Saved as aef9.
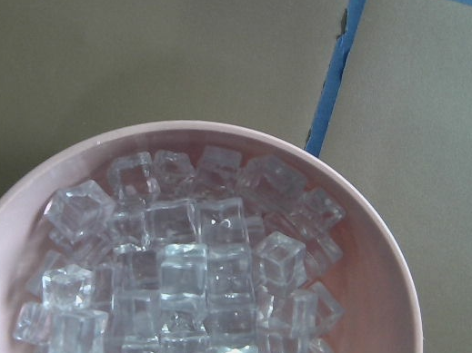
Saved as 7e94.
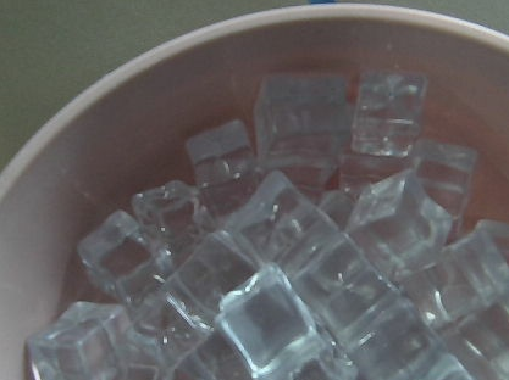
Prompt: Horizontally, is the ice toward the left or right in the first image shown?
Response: left

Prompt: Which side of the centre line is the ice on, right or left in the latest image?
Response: right

